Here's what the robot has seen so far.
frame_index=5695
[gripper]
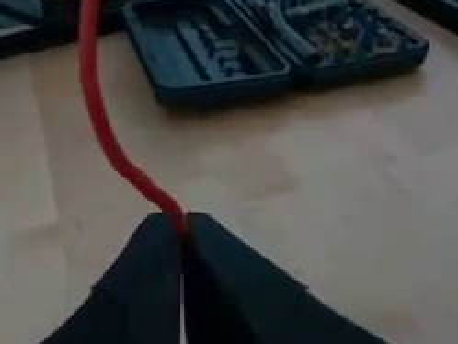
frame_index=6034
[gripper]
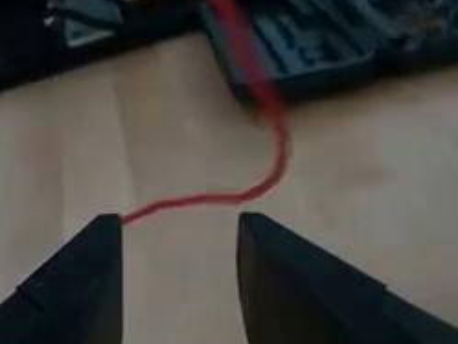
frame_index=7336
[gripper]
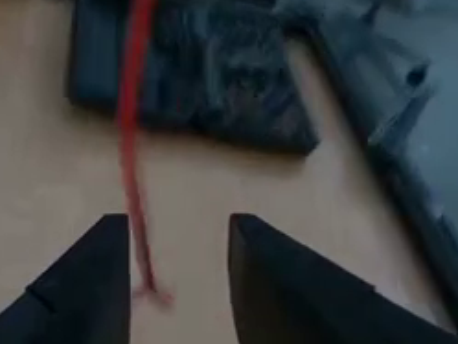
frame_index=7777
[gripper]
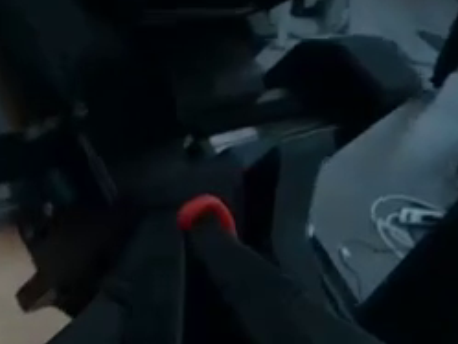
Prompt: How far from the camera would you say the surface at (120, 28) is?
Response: 12.4 cm

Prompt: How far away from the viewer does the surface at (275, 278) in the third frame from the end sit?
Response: 8.7 cm

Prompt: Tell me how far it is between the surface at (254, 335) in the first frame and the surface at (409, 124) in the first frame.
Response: 31.8 cm

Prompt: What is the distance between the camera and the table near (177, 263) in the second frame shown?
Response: 29.0 cm

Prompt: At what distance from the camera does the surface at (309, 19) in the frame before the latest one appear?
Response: 56.7 cm

